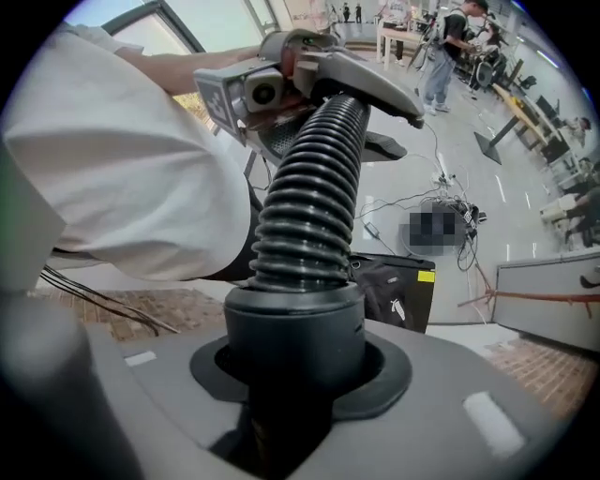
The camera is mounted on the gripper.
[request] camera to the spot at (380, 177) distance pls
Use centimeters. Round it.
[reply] Depth: 102 cm.
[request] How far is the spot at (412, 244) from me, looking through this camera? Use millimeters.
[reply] The spot at (412, 244) sits about 863 mm away.
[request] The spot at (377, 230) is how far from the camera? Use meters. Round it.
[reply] Its depth is about 0.97 m.
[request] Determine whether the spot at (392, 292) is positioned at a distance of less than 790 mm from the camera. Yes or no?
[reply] Yes
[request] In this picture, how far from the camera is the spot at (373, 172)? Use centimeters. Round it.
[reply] Roughly 104 cm.
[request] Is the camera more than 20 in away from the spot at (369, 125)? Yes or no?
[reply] Yes
